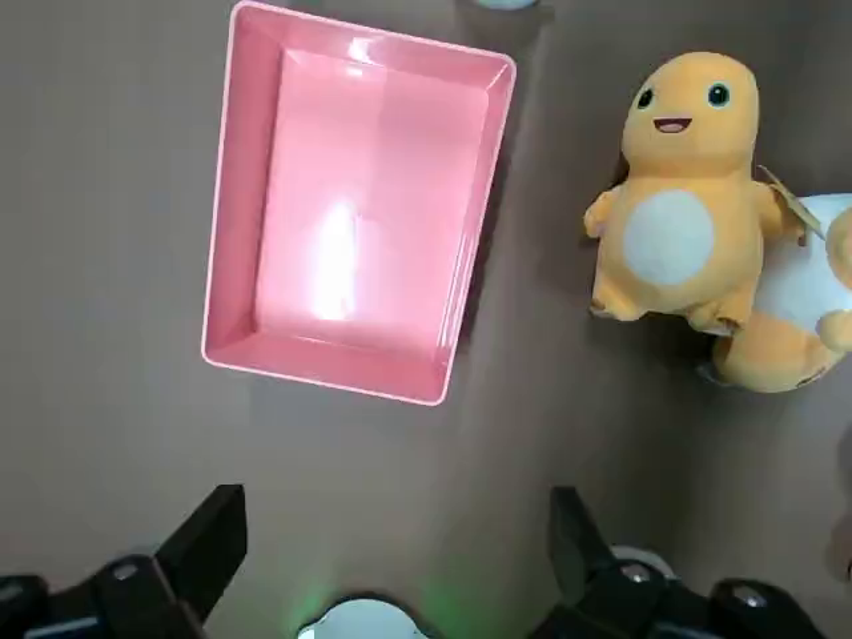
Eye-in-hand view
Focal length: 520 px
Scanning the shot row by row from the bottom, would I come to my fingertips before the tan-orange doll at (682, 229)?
yes
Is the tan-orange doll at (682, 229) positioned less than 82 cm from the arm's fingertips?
yes
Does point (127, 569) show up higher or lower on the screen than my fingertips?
lower
